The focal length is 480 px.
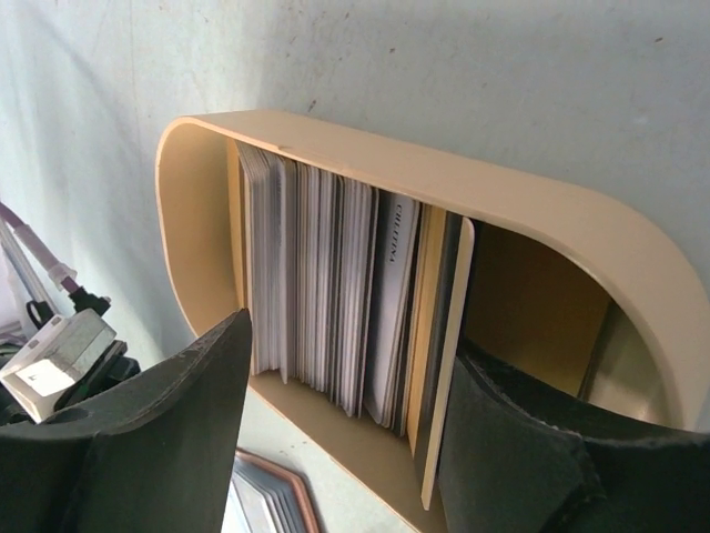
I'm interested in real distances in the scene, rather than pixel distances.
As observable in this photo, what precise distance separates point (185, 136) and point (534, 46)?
0.122 meters

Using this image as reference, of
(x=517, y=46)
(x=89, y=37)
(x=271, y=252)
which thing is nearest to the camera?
(x=517, y=46)

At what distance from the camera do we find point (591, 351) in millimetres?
129

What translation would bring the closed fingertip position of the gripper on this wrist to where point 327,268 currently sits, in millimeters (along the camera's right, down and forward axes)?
(-2, -16, 6)

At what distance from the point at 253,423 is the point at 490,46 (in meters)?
0.257

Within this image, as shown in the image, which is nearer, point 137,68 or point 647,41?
point 647,41

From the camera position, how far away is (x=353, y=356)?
0.158 metres

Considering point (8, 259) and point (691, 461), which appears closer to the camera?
point (691, 461)

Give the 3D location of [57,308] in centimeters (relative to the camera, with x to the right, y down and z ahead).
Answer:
(-41.3, 5.8, 64.4)

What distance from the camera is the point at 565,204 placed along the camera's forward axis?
10.7 cm

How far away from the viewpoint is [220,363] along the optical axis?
0.108 m

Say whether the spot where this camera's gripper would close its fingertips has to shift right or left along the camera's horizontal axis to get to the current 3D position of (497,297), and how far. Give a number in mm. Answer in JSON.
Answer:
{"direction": "right", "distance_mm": 49}

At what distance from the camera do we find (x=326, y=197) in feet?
0.483

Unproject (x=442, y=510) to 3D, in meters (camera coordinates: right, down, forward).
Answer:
(0.025, 0.071, 0.140)

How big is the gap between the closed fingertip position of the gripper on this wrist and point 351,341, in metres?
0.012

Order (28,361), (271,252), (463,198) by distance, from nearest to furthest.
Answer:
(463,198)
(271,252)
(28,361)

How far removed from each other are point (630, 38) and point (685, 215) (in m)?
0.042

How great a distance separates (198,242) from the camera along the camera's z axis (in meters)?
0.207

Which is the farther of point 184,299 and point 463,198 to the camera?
point 184,299

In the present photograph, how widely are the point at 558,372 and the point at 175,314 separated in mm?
276

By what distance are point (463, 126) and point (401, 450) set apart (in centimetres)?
10.3

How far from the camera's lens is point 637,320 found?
8.3cm

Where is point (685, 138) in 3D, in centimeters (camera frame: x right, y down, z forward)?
(7.2, -2.8, 10.6)

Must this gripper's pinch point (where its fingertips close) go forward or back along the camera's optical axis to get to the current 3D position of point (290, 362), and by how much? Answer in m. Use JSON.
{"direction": "forward", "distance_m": 0.030}

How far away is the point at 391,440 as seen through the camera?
15.7 centimetres

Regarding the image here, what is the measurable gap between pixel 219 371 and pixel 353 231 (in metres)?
0.059

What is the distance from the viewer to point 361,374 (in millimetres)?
160
